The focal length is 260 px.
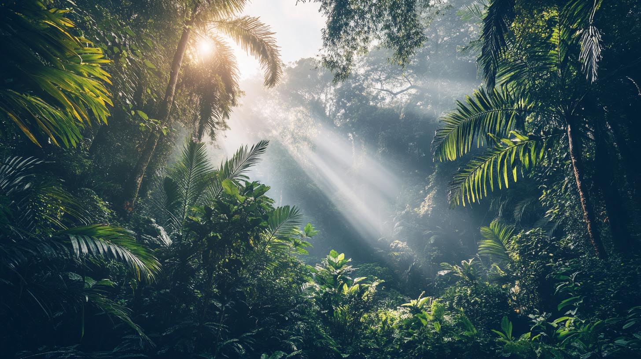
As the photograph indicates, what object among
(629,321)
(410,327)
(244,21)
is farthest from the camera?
(244,21)

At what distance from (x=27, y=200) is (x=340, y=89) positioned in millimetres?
22421

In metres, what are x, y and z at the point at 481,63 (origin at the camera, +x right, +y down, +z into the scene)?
(2.70, -1.95, 4.38)

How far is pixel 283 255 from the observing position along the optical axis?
4.82m

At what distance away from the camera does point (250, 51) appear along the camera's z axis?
6418 millimetres

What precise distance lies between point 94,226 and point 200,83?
534 cm

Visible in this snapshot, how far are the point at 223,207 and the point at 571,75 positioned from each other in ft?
18.5

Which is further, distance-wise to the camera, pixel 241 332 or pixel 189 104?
pixel 189 104

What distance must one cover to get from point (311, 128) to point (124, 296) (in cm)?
2095

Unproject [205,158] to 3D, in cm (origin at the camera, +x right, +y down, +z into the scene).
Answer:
(-223, -41, 506)

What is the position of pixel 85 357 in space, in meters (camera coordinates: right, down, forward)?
(-1.97, 1.49, 2.19)

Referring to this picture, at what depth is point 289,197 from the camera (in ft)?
78.1

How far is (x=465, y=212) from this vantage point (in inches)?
486

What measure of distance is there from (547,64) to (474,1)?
69.2 feet

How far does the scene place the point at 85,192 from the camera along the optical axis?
12.6ft

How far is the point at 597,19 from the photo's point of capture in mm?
3891

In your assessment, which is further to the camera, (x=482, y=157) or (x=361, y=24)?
(x=361, y=24)

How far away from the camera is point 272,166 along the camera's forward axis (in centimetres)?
2356

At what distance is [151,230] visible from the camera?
4566 millimetres

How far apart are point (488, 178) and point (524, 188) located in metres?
6.60

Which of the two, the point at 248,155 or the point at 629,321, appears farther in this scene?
the point at 248,155

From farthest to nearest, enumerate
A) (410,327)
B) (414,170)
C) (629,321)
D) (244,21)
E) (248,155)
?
(414,170), (244,21), (248,155), (410,327), (629,321)

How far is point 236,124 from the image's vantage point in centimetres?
2577
